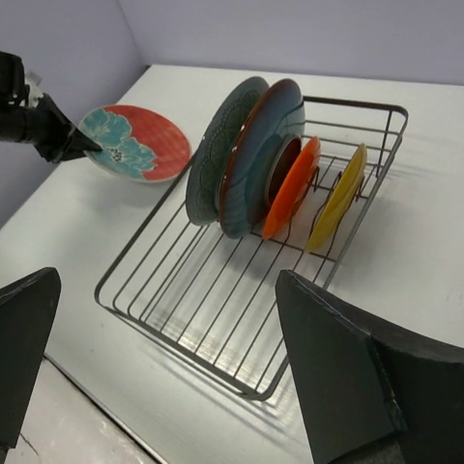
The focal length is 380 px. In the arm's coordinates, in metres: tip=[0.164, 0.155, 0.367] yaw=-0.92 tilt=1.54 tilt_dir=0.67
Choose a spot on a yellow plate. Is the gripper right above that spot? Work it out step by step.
Yellow plate: pixel (344, 190)
Where the gripper would land: (298, 435)
Error right in the picture: about 0.106 m
Error up in the picture: about 0.216 m
Picture right, in the arm's axes = (cos(yaw), sin(yaw)) = (cos(-0.92), sin(-0.92)) = (0.606, -0.796)
Picture up, in the arm's axes = (-sin(yaw), cos(yaw)) = (0.796, 0.606)
Move = error right * picture right + error up * picture up = 0.106 * (0.606, -0.796) + 0.216 * (0.796, 0.606) = (0.236, 0.047) m
New position = tip + move = (0.164, 0.155) + (0.236, 0.047) = (0.400, 0.202) m
Length of the move = sqrt(0.236^2 + 0.047^2) = 0.241 m
Lined up (within 0.02 m)? 0.241 >= 0.02, so no
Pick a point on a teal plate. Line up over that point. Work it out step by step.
Teal plate: pixel (212, 155)
Where the gripper would land: (298, 435)
Error right in the picture: about -0.025 m
Error up in the picture: about 0.263 m
Picture right, in the arm's axes = (cos(yaw), sin(yaw)) = (cos(-0.92), sin(-0.92)) = (0.606, -0.796)
Picture up, in the arm's axes = (-sin(yaw), cos(yaw)) = (0.796, 0.606)
Move = error right * picture right + error up * picture up = -0.025 * (0.606, -0.796) + 0.263 * (0.796, 0.606) = (0.194, 0.179) m
New position = tip + move = (0.164, 0.155) + (0.194, 0.179) = (0.358, 0.334) m
Length of the move = sqrt(0.194^2 + 0.179^2) = 0.264 m
Already lined up (within 0.02 m)? 0.264 >= 0.02, so no
